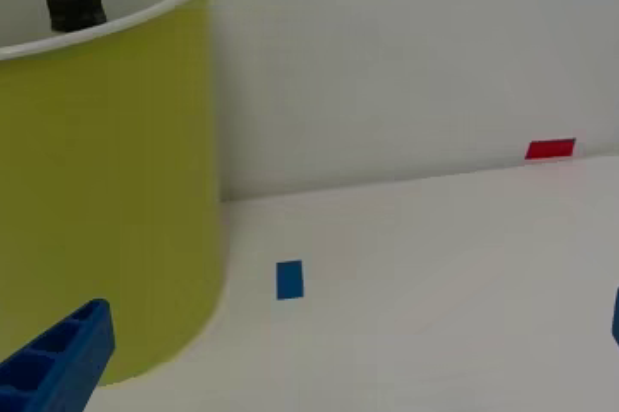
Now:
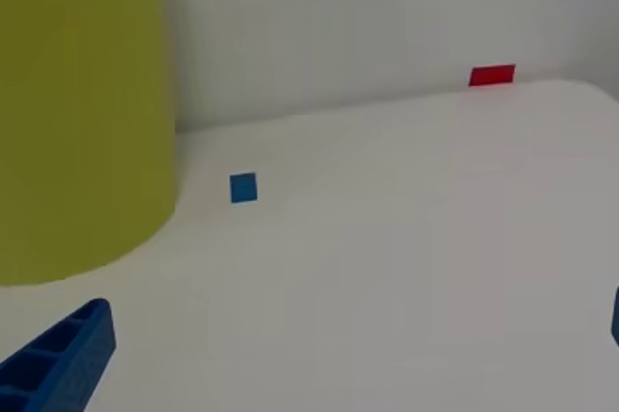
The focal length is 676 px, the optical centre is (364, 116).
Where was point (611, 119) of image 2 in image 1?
out of view
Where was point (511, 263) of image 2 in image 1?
[564, 397]
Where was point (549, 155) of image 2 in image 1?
[607, 255]
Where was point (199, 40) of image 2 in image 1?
[251, 112]
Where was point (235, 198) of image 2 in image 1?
[281, 293]
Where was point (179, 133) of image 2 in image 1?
[227, 201]
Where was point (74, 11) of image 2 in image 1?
[128, 145]
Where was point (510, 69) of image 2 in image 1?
[569, 143]
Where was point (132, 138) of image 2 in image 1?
[183, 248]
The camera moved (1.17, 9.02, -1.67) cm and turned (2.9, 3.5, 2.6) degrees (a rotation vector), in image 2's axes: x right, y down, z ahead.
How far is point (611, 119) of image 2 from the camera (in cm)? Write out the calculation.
Match in image 1: out of view, so can't triangulate
Depth by eye ≈ 56.5 cm
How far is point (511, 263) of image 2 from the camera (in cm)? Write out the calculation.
Match in image 1: (564, 397)
Lens distortion: small
Corrected for the turn = (564, 397) rotated by (-2.9, -3.5, -2.6) degrees = (537, 424)
Disparity in y = 424 - 263 = 161 px
Pixels from centre = 424 - 116 = 308 px
Depth = (focal length · move down - pixels from centre · move ahead) / disparity = (676 · 9.02 - 308 · (-1.67)) / 161 = (6097.52 - (-514.36)) / 161 = 6611.88 / 161 = 41.1 cm
